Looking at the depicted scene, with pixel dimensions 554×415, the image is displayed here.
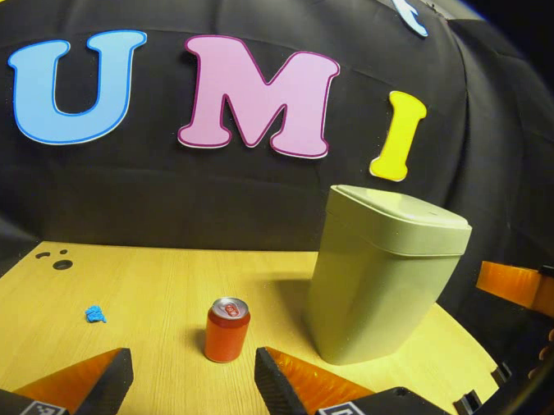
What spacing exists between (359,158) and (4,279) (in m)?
0.968

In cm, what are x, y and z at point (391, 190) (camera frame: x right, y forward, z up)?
(35.6, 75.2, 6.5)

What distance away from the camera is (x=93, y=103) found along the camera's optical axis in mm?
426

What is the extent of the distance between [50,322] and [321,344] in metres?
0.491

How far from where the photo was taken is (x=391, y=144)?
688 millimetres

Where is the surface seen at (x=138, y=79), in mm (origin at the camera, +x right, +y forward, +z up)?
(-263, 448, 325)

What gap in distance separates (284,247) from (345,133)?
0.390 metres

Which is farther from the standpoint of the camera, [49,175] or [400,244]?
[49,175]

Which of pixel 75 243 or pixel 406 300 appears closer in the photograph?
pixel 406 300

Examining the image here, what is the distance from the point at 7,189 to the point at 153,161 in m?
0.423

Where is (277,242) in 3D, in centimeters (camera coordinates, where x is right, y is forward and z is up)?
(0.2, 73.2, -10.9)

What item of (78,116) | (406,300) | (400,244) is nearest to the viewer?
(400,244)

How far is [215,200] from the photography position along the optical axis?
626 mm

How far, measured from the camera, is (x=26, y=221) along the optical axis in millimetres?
472

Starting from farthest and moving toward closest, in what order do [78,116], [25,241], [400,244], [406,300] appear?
[25,241] > [78,116] > [406,300] > [400,244]

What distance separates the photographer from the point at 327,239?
0.437 m

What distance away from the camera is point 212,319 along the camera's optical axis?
1.063ft

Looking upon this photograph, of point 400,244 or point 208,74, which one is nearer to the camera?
point 400,244

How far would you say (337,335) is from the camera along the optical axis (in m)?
0.362

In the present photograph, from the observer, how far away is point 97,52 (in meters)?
0.381

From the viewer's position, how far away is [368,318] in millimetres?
327

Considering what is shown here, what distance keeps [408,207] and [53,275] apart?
2.365ft

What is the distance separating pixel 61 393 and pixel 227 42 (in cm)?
65.4
